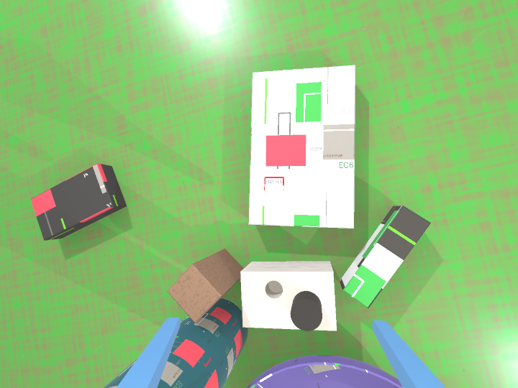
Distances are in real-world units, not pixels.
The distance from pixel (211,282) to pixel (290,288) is 5.9cm.
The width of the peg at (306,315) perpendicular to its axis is 2.1cm.
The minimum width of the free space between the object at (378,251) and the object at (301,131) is 1.8cm.
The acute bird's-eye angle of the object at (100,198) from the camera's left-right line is 24°.
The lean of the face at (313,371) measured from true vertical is 59°.
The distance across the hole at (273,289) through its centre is 1.3cm.
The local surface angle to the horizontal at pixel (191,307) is 0°.
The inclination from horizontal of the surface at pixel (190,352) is 90°.
